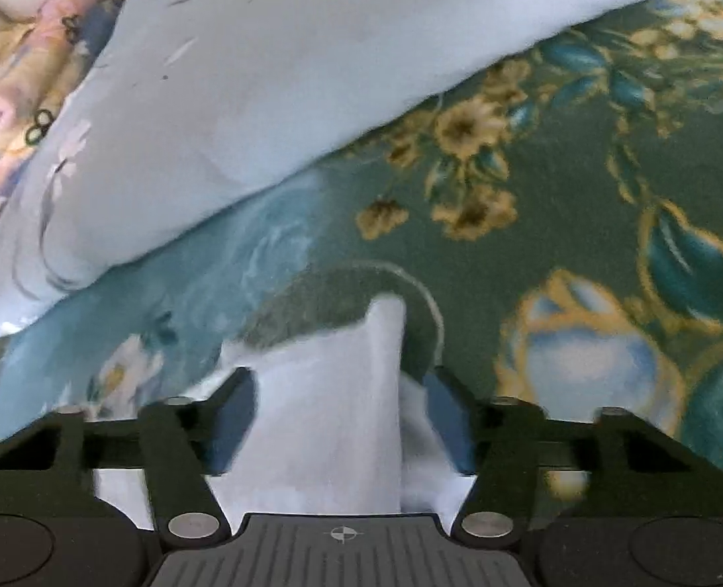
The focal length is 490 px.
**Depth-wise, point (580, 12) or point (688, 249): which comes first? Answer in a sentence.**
Point (580, 12) and point (688, 249) differ in depth, and the closer of them is point (688, 249).

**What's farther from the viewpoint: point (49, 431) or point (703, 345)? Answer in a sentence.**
Between point (49, 431) and point (703, 345), the object deeper in the scene is point (703, 345).

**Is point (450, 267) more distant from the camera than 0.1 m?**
Yes

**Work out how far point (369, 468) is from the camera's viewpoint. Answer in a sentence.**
Point (369, 468) appears at a camera distance of 0.175 m.

